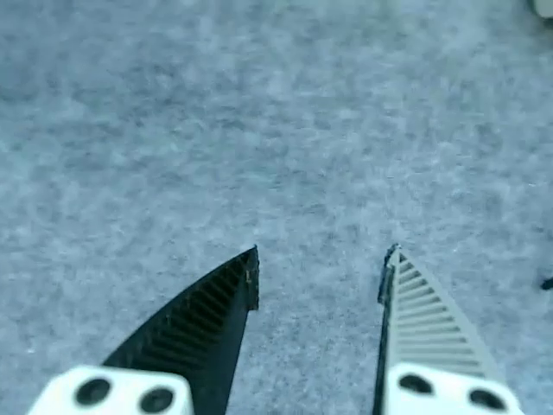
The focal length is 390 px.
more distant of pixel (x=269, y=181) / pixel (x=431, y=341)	Pixel (x=269, y=181).
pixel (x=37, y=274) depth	16.1 cm.
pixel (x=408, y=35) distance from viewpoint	13.4 cm.
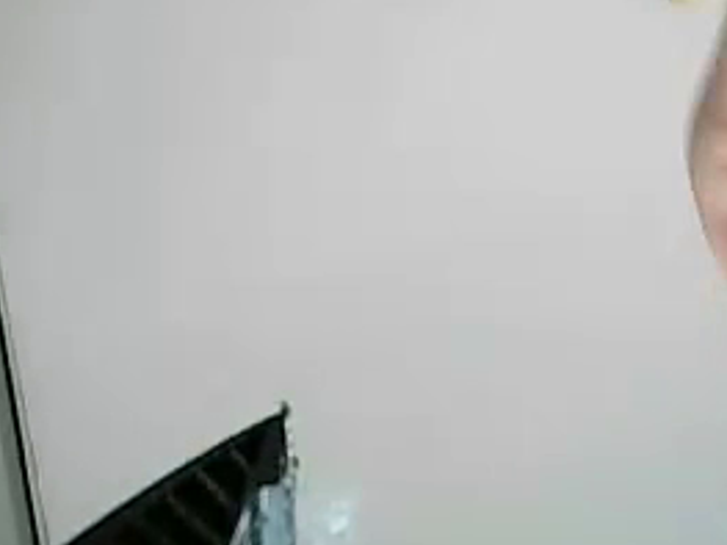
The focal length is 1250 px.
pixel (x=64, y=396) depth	200.3 cm.
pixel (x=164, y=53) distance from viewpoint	202.2 cm.
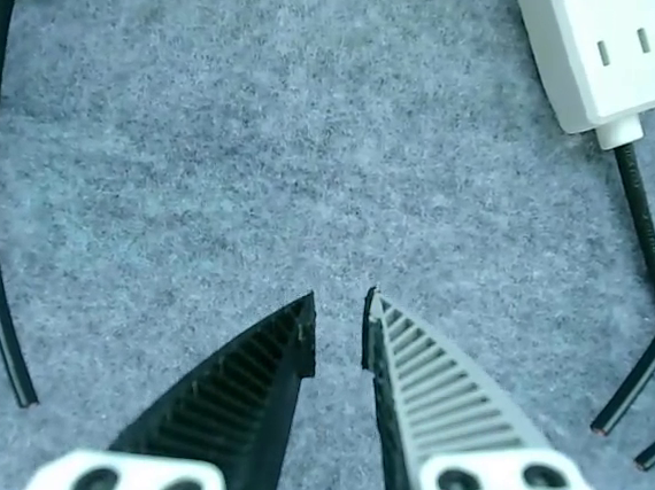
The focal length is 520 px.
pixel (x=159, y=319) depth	15.7 cm.
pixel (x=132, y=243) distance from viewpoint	15.7 cm.
